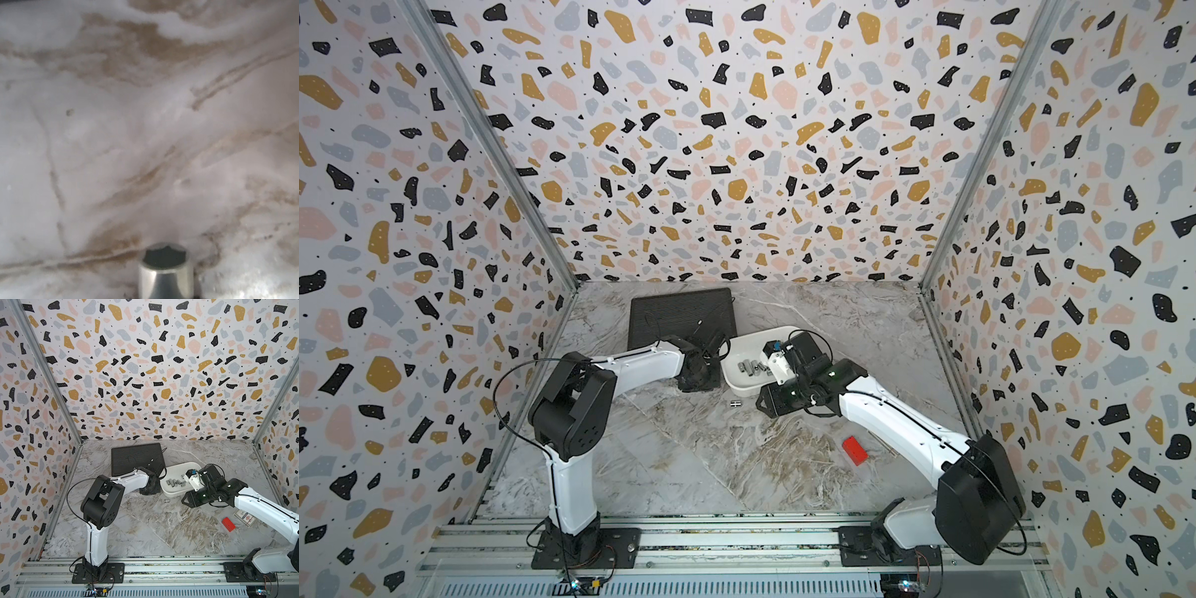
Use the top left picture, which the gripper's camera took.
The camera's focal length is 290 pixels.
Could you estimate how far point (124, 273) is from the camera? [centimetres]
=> 9 cm
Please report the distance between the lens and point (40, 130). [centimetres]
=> 9 cm
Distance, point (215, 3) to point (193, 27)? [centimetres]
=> 1 cm
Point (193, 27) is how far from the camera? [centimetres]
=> 8 cm
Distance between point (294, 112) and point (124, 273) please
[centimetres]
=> 7 cm
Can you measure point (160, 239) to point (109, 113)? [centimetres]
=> 4 cm
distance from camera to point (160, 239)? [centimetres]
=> 9 cm
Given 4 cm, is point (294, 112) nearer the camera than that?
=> No
